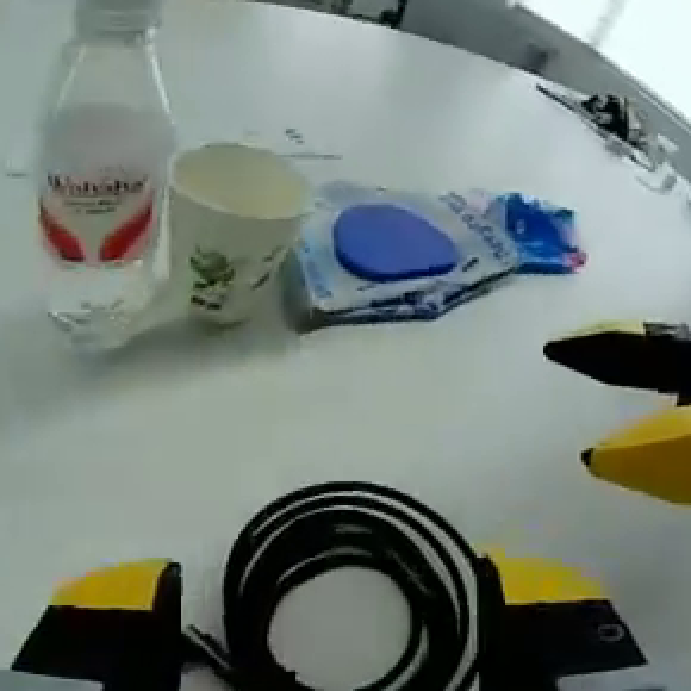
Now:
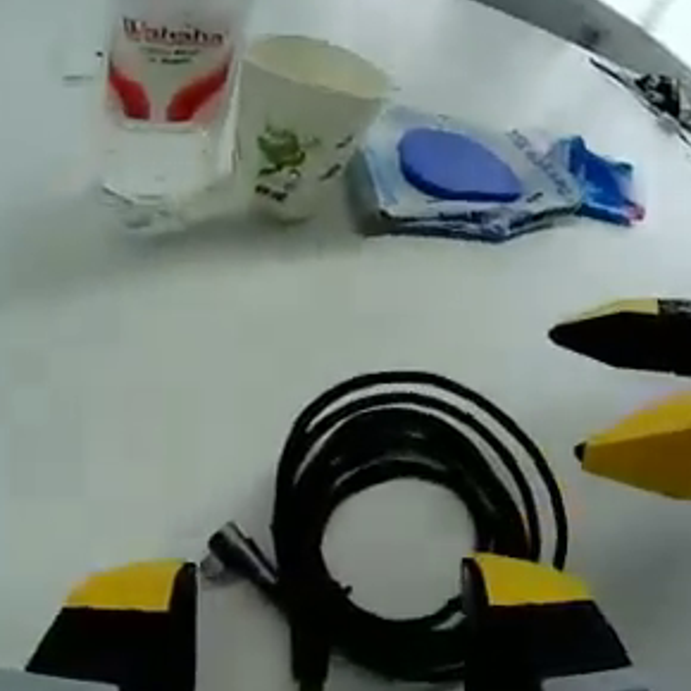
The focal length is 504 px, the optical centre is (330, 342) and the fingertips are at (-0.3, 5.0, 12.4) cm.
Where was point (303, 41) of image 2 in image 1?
[230, 150]
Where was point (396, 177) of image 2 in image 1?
[331, 265]
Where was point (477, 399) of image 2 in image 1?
[408, 500]
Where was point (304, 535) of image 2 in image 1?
[253, 629]
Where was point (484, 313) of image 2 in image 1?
[421, 396]
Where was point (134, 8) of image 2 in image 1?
[58, 161]
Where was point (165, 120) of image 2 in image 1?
[98, 260]
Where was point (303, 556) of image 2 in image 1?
[253, 646]
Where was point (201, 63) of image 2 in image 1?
[124, 210]
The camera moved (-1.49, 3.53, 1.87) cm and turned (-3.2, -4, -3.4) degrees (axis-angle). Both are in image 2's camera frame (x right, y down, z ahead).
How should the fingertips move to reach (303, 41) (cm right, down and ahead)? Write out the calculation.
Same point in image 1: (230, 150)
Lens distortion: too large to triangulate
Depth ≈ 22.0 cm
Right of the camera ≈ -1.3 cm
Down from the camera ≈ -15.1 cm
From the fingertips = (right, down, depth) - fingertips = (-1.3, -15.1, 22.0) - (-0.3, 5.0, 12.4) = (-1.0, -20.1, 9.6) cm
Would closing now pinch that exact spot? no
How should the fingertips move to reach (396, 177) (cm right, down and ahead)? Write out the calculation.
Same point in image 1: (331, 265)
Lens distortion: too large to triangulate
Depth ≈ 30.1 cm
Right of the camera ≈ 4.1 cm
Down from the camera ≈ -10.3 cm
From the fingertips = (right, down, depth) - fingertips = (4.1, -10.3, 30.1) - (-0.3, 5.0, 12.4) = (4.4, -15.3, 17.7) cm
Would closing now pinch that exact spot? no
